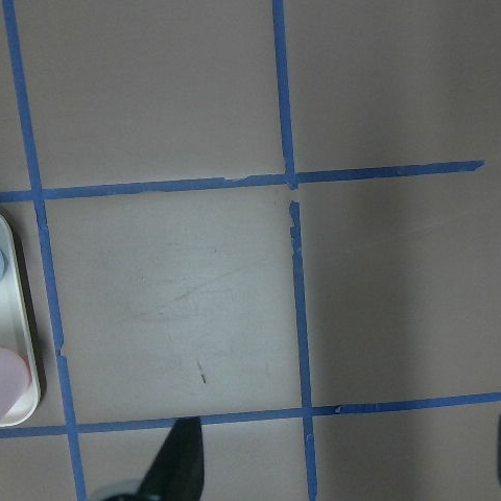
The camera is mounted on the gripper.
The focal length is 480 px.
Q: What is the lateral distance, with direction, from the gripper tips to the pink cup at (1, 376)? Round it.
A: 29 centimeters left
Q: How far in the gripper's pointing direction does the pink cup at (1, 376) lie beyond the fingertips? Round it.
A: 26 centimeters
